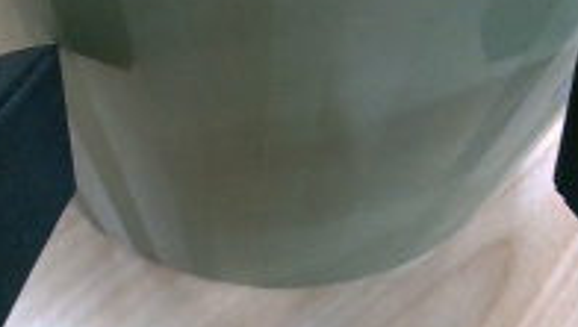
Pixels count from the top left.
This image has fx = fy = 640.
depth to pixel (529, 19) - 101 mm.
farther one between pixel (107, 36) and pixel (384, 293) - Pixel (384, 293).
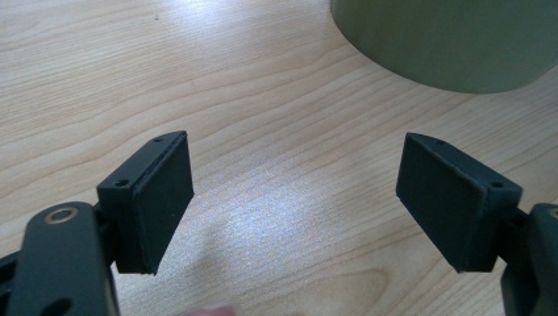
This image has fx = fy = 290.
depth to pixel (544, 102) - 176 mm.
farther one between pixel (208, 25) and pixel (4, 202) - Pixel (208, 25).
